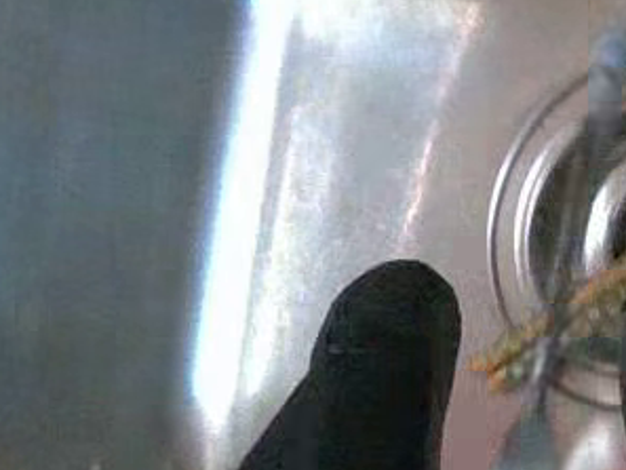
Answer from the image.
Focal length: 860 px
- Which is at a greater distance from the camera, the spot at x=129, y=201 or the fork @ x=538, y=424?
= spot at x=129, y=201
- Which is at a greater distance from the camera, the spot at x=258, y=7 or the spot at x=365, y=359?
= spot at x=258, y=7
- Which is at a greater distance from the camera, the spot at x=1, y=60 or the spot at x=222, y=114?
= spot at x=222, y=114
